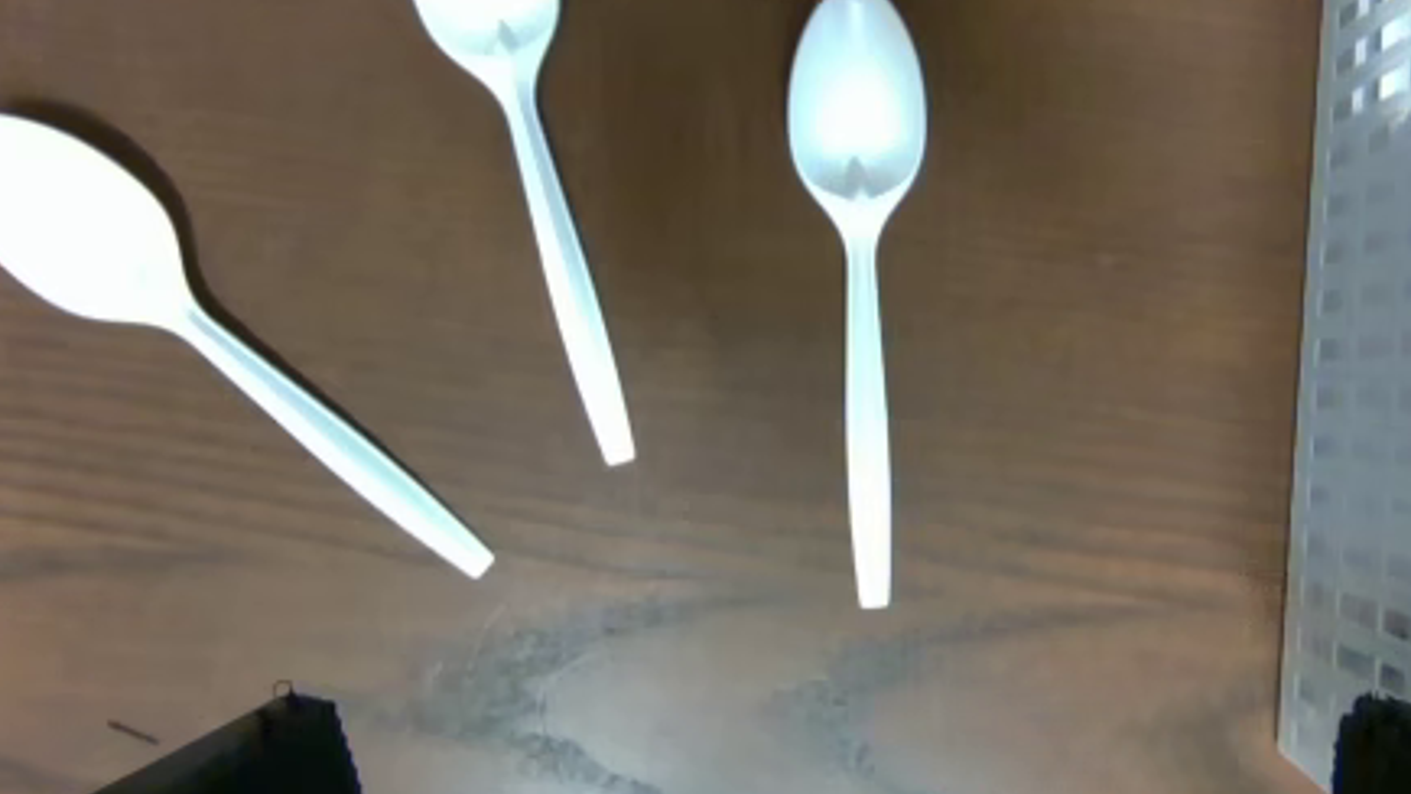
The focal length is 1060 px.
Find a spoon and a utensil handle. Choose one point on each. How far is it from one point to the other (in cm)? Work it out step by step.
Spoon: at (66, 219), depth ≈ 26.8 cm
Utensil handle: at (356, 460), depth ≈ 28.1 cm
Offset in the image plane ≈ 9.4 cm
Depth offset = 28.1 - 26.8 = 1.3 cm
Total distance = √(offset in the image plane² + depth offset²) = √(9.4² + 1.3²) = 9.5 cm
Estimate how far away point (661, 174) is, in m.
0.292
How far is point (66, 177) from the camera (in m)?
0.268
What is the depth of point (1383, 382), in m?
0.270
